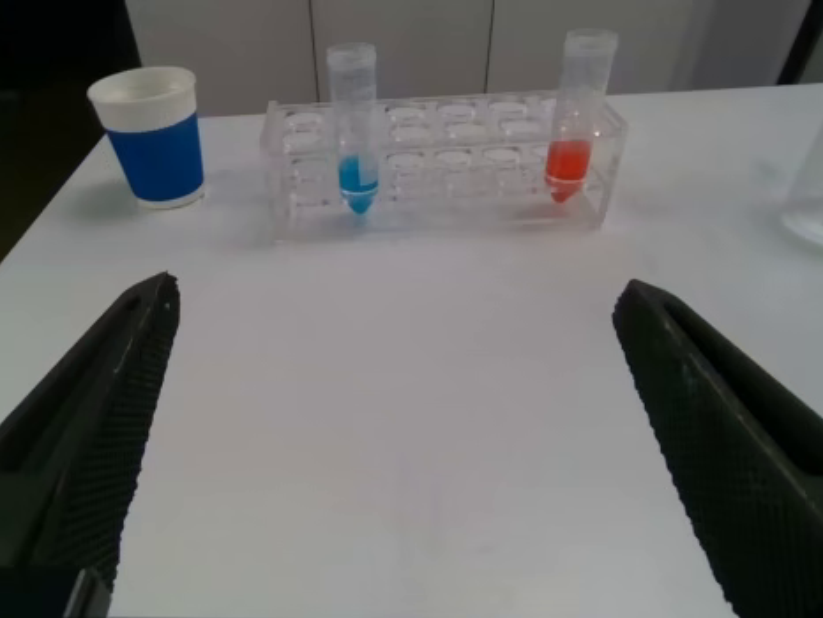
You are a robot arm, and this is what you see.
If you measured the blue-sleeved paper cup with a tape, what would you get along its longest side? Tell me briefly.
0.106 m, roughly.
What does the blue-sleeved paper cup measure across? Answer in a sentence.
I'd put it at 0.063 m.
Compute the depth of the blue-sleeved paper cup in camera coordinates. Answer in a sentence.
That's 0.405 m.
